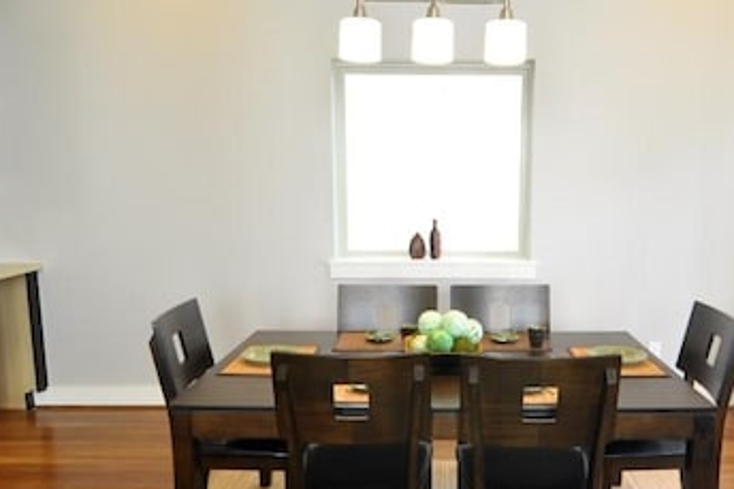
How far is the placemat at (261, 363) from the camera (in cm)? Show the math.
Edges: (219, 374), (317, 348)
Real size ≈ 37.6 cm
Apparent size = √((317 - 219)² + (374 - 348)²) = 101 px
Focal length ≈ 650 px
Distance = focal length · real size / apparent size = 650 · 37.6 / 101 = 242.0 cm
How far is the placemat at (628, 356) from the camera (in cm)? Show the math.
Edges: (569, 349), (667, 374)
Real size ≈ 38.0 cm
Apparent size = √((667 - 569)² + (374 - 349)²) = 101 px
Distance = focal length · real size / apparent size = 650 · 38.0 / 101 = 244.6 cm
